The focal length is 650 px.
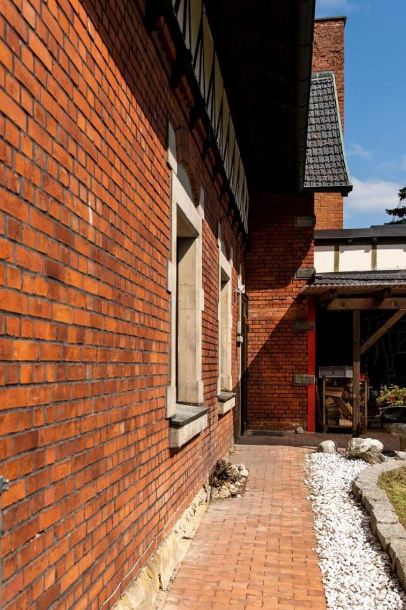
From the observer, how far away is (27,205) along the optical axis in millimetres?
2035

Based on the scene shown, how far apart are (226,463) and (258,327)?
15.6 ft

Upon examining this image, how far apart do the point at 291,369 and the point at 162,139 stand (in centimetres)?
828

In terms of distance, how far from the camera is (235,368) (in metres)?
10.2

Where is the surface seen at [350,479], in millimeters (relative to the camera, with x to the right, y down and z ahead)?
(1834, 2175, 8053)

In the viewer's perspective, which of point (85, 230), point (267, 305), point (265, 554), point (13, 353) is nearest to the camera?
point (13, 353)

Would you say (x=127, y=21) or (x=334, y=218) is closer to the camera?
(x=127, y=21)

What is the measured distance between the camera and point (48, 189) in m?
2.22

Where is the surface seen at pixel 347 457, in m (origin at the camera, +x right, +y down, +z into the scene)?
(2.14, 2.27, 9.58)

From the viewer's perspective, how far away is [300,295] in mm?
11967

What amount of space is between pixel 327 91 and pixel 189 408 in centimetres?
1124

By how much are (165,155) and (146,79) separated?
0.66 metres

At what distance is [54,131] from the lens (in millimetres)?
2289

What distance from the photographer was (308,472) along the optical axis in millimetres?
8560

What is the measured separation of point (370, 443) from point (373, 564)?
16.7ft

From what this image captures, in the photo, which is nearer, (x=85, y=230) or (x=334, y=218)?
(x=85, y=230)

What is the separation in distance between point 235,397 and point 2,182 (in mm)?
8581

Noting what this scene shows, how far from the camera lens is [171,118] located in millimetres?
4562

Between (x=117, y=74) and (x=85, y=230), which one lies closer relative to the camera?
(x=85, y=230)

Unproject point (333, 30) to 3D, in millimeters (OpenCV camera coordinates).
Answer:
(3177, -6708, 16798)

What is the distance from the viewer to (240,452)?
389 inches

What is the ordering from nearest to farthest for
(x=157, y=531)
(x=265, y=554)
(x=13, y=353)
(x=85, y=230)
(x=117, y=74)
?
(x=13, y=353) < (x=85, y=230) < (x=117, y=74) < (x=157, y=531) < (x=265, y=554)

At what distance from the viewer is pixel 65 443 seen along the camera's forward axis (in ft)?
7.71
